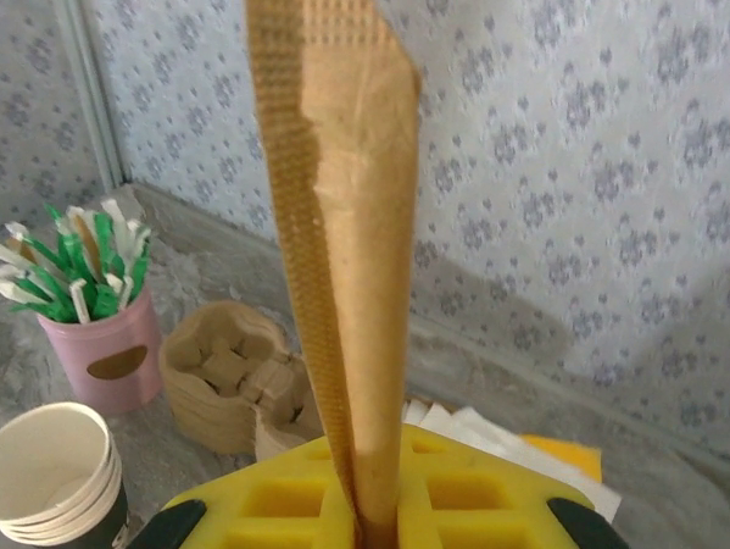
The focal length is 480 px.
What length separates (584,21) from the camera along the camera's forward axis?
43.1 cm

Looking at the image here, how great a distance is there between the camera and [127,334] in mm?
481

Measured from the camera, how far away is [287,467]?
7.4 cm

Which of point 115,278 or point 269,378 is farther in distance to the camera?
point 269,378

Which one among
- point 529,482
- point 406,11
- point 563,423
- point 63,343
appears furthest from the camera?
point 563,423

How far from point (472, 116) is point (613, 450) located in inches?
17.68

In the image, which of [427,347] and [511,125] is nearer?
[511,125]

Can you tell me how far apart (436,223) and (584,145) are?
209 millimetres

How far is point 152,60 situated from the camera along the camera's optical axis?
713mm

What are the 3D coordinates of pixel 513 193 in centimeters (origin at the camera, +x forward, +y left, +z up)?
(56.0, -17.6, 9.6)

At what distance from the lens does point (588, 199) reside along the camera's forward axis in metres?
0.522

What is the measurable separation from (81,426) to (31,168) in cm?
55.4

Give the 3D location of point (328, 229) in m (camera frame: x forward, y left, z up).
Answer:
(0.048, 0.004, 0.005)

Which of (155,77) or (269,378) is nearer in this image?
(269,378)

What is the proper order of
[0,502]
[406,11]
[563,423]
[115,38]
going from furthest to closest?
[115,38], [563,423], [406,11], [0,502]

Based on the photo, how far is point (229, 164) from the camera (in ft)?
2.495

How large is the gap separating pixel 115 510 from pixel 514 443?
39.3 centimetres

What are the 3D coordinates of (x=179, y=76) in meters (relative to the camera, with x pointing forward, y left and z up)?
(0.705, 0.276, 0.295)

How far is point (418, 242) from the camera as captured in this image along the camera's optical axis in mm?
670

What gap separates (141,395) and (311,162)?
582mm

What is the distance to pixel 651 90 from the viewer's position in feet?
1.430

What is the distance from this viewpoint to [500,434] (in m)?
0.532

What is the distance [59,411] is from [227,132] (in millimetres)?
473
